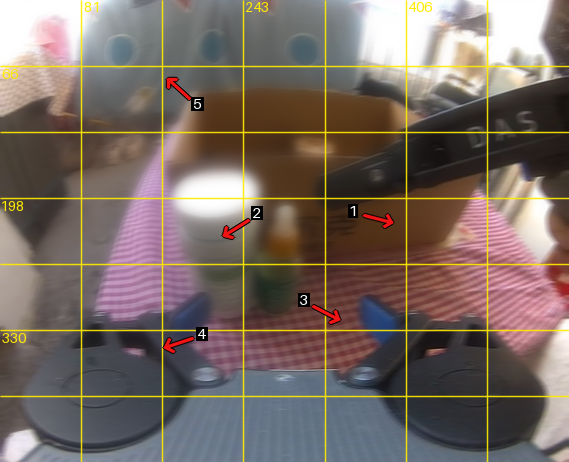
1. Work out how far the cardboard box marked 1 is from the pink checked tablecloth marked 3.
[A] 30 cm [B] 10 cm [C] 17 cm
[B] 10 cm
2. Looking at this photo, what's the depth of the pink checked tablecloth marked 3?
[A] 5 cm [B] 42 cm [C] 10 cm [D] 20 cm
[D] 20 cm
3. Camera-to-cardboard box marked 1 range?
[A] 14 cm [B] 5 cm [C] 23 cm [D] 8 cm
[C] 23 cm
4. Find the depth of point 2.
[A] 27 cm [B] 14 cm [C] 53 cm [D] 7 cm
[B] 14 cm
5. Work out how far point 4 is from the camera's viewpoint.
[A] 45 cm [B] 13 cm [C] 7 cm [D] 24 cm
[C] 7 cm
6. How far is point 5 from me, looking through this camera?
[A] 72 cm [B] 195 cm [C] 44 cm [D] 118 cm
[D] 118 cm
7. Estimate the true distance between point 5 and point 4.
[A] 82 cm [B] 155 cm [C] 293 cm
[B] 155 cm
